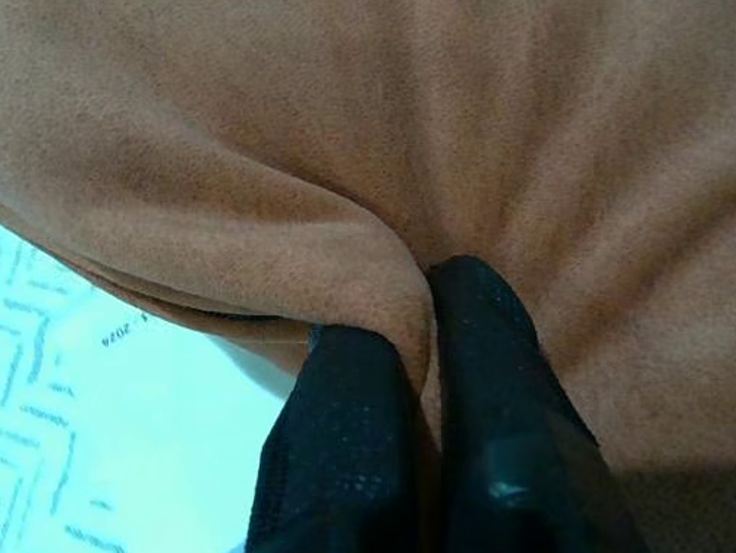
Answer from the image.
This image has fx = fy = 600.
In this image, the depth of the spot at pixel (x=698, y=440) is roughly 0.08 m.
From the viewpoint of this photo, the spot at pixel (x=654, y=25) is 0.09 m away.
Straight-line distance, the spot at pixel (x=698, y=440) to the spot at pixel (x=654, y=25): 0.06 m.
Measured from the camera, the spot at pixel (x=487, y=220) is 0.10 m away.
The distance separating the spot at pixel (x=486, y=118) and the spot at pixel (x=15, y=141) is roughly 0.08 m.
From the spot at pixel (x=556, y=41) to the spot at pixel (x=625, y=427) it is 0.06 m.
